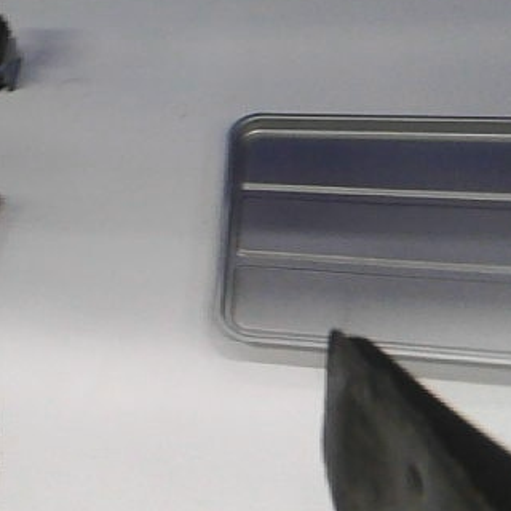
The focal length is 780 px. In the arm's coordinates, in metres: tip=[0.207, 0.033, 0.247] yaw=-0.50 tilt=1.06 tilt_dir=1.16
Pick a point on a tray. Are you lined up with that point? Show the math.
Tray: at (483, 238)
Where the gripper would land if it went straight down: below the image
Gap right in the image ≈ 0.129 m
Gap up in the image ≈ 0.182 m
Image right, in the arm's axes = (cos(yaw), sin(yaw)) = (cos(-0.50), sin(-0.50)) = (0.878, -0.479)
Image up, in the arm's axes = (-sin(yaw), cos(yaw)) = (0.479, 0.878)
Move = gap right × image right + gap up × image up = 0.129 × (0.878, -0.479) + 0.182 × (0.479, 0.878) = (0.200, 0.098) m
Target = tip + move = (0.207, 0.033) + (0.200, 0.098) = (0.407, 0.131) m
Distance to move = √(0.200² + 0.098²) = 0.223 m
Lined up (within 0.02 m)? 0.223 ≥ 0.02, so no
